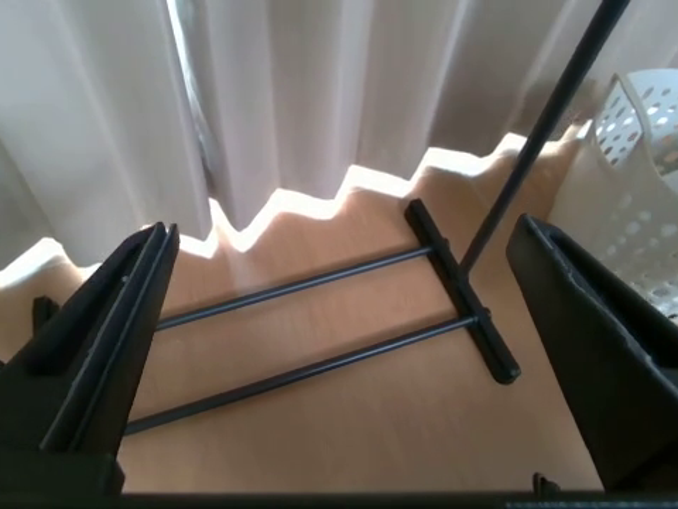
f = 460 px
Between the spot at pixel x=212, y=156 and the spot at pixel x=432, y=150, which is further from where the shot was taken?
Answer: The spot at pixel x=432, y=150.
Is the spot at pixel x=222, y=364 more remote from the camera than the spot at pixel x=328, y=33?
Answer: Yes.
How far away from the viewer does the spot at pixel x=448, y=153 sit?
Answer: About 43.1in.
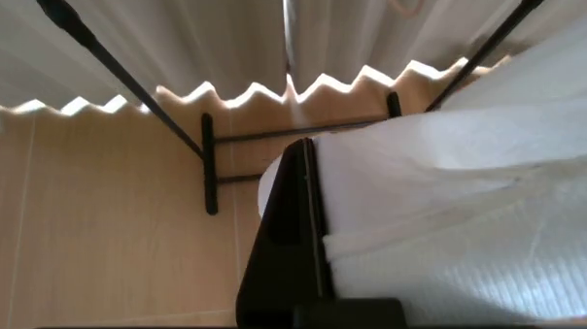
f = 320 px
Is the spot at pixel x=201, y=146 more remote from the camera than the spot at pixel x=268, y=25?
Answer: Yes.
How far away from the viewer does the spot at pixel x=21, y=307 sit?
Answer: About 43.9in.
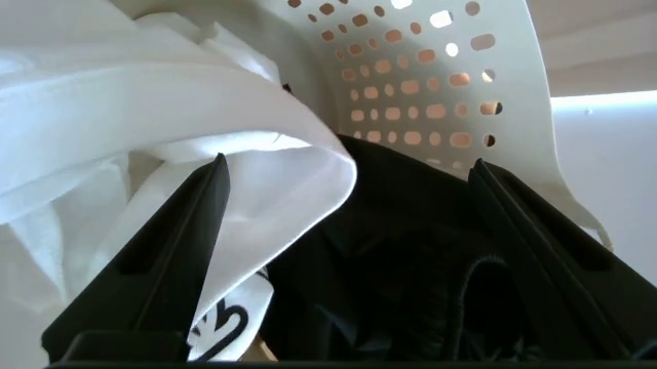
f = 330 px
Is the spot at pixel x=347, y=29 more remote from the camera than the spot at pixel x=353, y=210?
Answer: Yes.
How far away from the viewer does the spot at pixel x=368, y=183 sit?
Answer: About 12.7in.
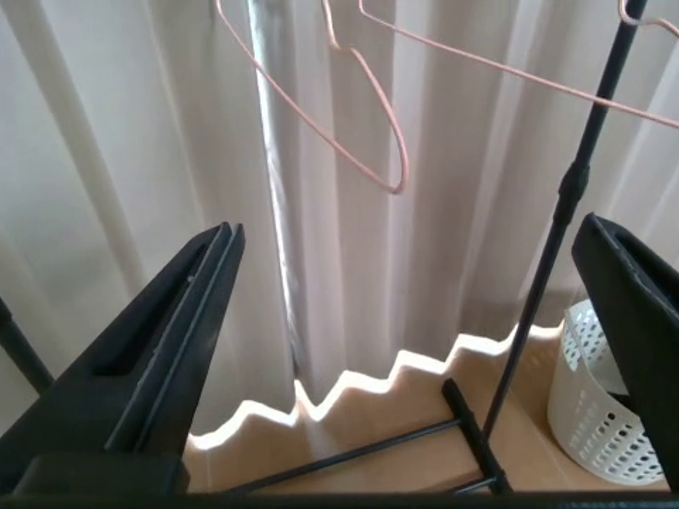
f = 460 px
Is the spot at pixel x=375, y=77 more remote from the camera than the spot at pixel x=552, y=458?
Answer: No.
How far away from the viewer does the spot at pixel x=99, y=280 sit?
Answer: About 33.9in.
